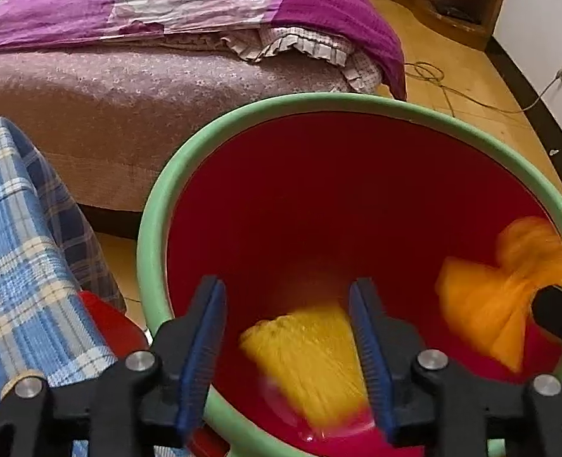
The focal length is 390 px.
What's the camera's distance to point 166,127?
Roughly 56.1 centimeters.
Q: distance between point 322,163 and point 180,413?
Roughly 23.4 centimeters.
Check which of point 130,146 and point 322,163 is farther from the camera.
Point 130,146.
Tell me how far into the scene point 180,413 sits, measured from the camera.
Roughly 7.0 centimeters.
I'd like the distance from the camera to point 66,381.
Roughly 15.3 centimeters.
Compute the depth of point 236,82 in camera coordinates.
Roughly 52.3 centimeters.
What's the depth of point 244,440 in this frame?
Roughly 13.4 centimeters.
